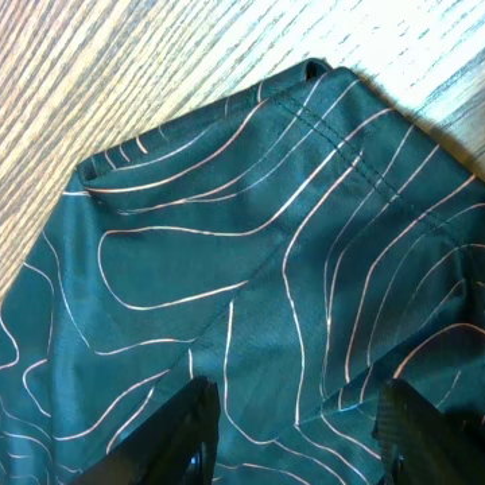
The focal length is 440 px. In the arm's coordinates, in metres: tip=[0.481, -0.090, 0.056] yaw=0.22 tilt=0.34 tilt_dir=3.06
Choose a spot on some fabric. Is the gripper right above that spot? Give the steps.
Fabric: at (278, 253)
Where the gripper would land: (349, 297)
Offset right in the image ≈ -0.026 m
Offset up in the image ≈ 0.011 m
Image right, in the arm's axes = (cos(yaw), sin(yaw)) = (cos(0.22), sin(0.22)) = (0.976, 0.218)
Image up, in the arm's axes = (-sin(yaw), cos(yaw)) = (-0.218, 0.976)
Move = offset right * image right + offset up * image up = -0.026 * (0.976, 0.218) + 0.011 * (-0.218, 0.976) = (-0.028, 0.005) m
Goal = tip + move = (0.481, -0.090) + (-0.028, 0.005) = (0.453, -0.085) m
Distance to move = sqrt((-0.028)^2 + 0.005^2) = 0.028 m
Lined up (within 0.02 m)? 0.028 >= 0.02, so no
